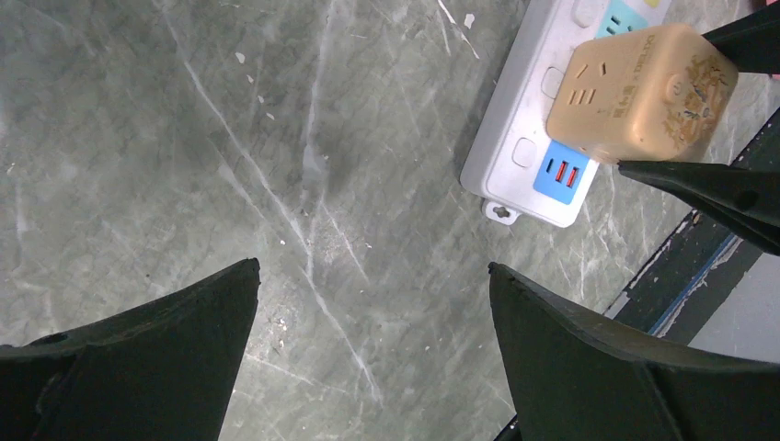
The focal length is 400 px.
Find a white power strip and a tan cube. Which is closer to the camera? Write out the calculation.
White power strip: pixel (510, 153), depth ≈ 22.3 cm
Tan cube: pixel (648, 83), depth ≈ 17.5 cm
Comparison: 17.5 < 22.3
Answer: tan cube
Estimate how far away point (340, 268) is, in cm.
23.6
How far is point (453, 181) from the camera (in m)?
0.249
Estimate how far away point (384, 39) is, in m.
0.212
